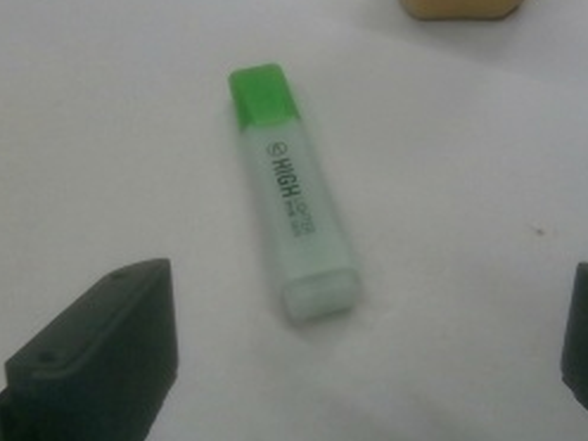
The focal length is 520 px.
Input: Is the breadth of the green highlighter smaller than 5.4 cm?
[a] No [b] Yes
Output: [b]
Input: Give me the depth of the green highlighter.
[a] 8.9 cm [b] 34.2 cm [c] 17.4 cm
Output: [c]
